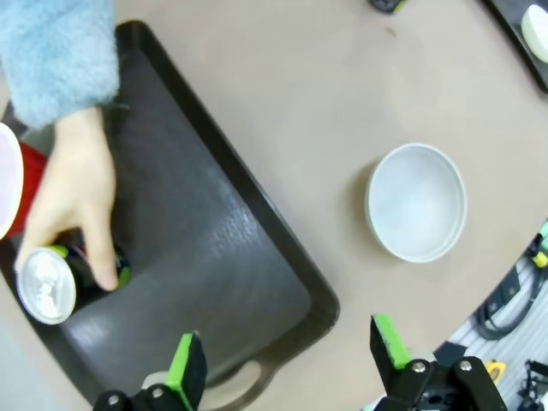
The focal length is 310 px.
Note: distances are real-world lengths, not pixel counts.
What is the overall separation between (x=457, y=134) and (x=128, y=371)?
0.472 metres

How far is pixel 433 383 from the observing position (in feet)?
0.272

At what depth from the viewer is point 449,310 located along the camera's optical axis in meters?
0.323

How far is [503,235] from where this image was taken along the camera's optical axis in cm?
33.8

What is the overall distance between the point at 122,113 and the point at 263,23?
18.5 centimetres

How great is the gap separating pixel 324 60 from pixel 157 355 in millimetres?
363

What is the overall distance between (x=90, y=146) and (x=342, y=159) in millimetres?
236

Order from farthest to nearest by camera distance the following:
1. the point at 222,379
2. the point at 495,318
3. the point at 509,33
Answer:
the point at 495,318, the point at 509,33, the point at 222,379

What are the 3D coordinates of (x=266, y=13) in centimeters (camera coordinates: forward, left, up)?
(31.0, 0.8, 22.8)

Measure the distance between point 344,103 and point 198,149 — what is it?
16.2 cm

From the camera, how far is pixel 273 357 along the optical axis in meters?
0.283

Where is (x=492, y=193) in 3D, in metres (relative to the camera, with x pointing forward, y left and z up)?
(0.338, -0.288, 0.023)

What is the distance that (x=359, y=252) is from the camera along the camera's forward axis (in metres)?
0.312

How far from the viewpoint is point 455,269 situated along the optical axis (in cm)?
32.6

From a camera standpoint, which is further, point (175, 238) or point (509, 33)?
point (509, 33)

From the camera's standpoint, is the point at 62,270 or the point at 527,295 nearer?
the point at 62,270

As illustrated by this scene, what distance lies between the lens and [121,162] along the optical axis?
28.3 centimetres

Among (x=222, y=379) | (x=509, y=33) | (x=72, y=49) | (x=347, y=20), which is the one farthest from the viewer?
(x=509, y=33)

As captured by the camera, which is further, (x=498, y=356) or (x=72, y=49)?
(x=498, y=356)

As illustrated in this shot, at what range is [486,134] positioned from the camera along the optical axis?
34.1 centimetres

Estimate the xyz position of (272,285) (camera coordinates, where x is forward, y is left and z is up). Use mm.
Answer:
(299, 1, -74)

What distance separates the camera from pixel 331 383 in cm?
30.3

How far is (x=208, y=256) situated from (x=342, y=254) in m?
0.134
